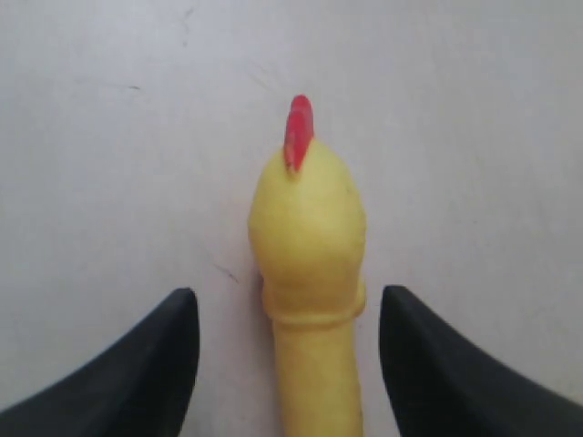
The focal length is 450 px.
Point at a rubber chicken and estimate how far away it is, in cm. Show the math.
Position in the image: (308, 218)
Edges: (259, 266), (360, 266)
Apparent size = 360 - 259 = 101 px
Actual size: about 3.0 cm
Distance = focal length * actual size / apparent size = 450 * 3.0 / 101 = 13.4 cm
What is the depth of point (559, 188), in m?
0.22
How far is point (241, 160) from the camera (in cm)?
18.1
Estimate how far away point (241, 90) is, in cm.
18.7
